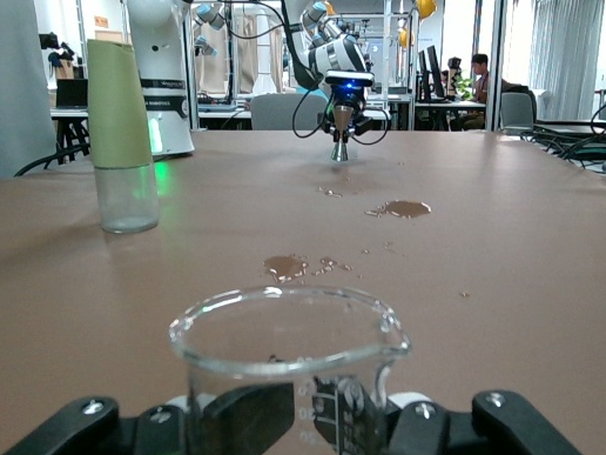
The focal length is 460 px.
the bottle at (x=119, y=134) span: 229 mm
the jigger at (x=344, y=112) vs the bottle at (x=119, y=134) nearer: the bottle
